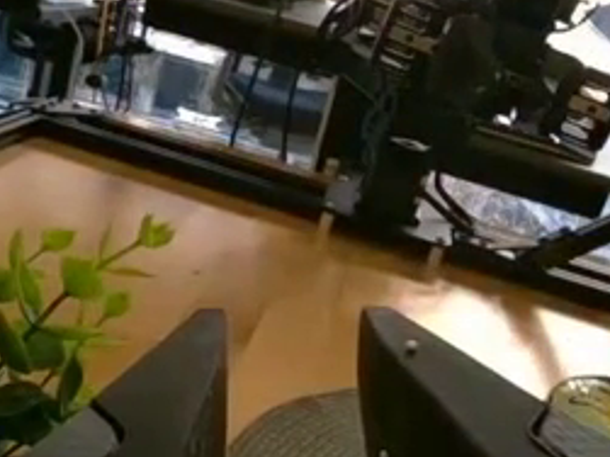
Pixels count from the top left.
The spot at (44, 57) is it farther from camera than the spot at (176, 96)?
Options: Yes | No
No
Is the spot at (509, 421) or the spot at (105, 144) the nearer one?
Options: the spot at (509, 421) | the spot at (105, 144)
the spot at (509, 421)
Determine whether the spot at (394, 251) is positioned at a distance of less than 10 inches from the camera.
Options: Yes | No
No
How much distance separates the camera from the spot at (6, 130)?
Options: 59 inches | 29 inches
29 inches
